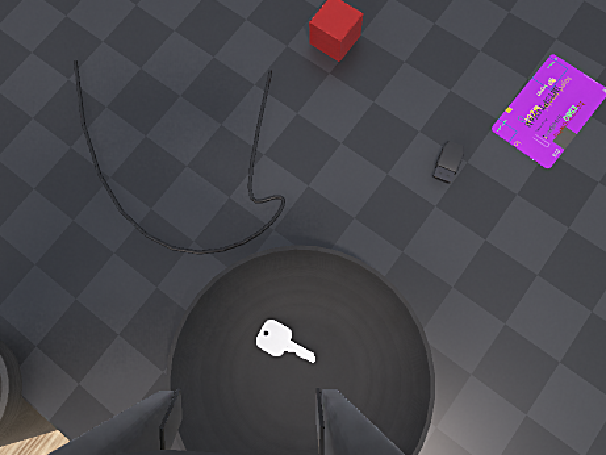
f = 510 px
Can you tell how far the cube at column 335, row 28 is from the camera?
about 40 cm
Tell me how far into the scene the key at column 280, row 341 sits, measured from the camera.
about 37 cm
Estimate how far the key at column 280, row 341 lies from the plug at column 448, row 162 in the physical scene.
about 19 cm
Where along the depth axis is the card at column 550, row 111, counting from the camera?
about 41 cm
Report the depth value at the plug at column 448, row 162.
about 39 cm
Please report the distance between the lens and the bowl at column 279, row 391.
about 36 cm
